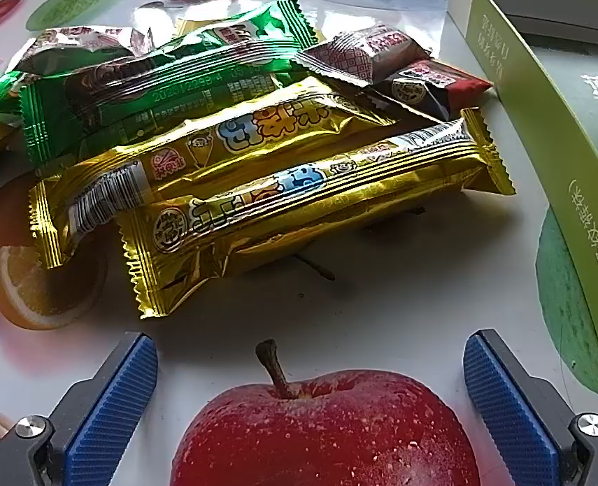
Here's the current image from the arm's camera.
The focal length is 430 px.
camera-to-pixel (396, 47) distance: 6.7 inches.
extra depth of pixel (182, 83) over pixel (296, 447): 1.7 inches.
closer to camera (pixel (378, 207) vs pixel (425, 452)): Pixel (425, 452).
